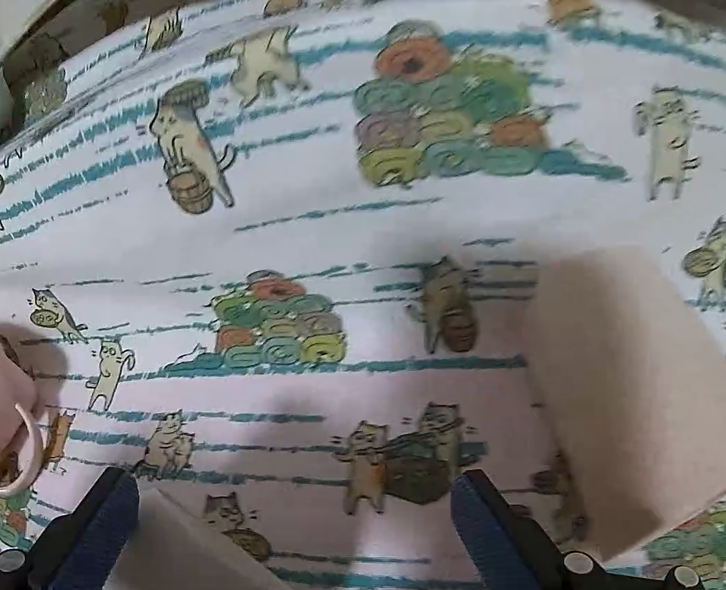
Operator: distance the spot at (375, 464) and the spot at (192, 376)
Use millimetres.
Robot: 117 mm
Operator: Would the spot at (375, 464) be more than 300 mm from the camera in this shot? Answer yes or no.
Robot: no
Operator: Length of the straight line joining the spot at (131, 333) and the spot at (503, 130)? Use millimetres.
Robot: 228 mm
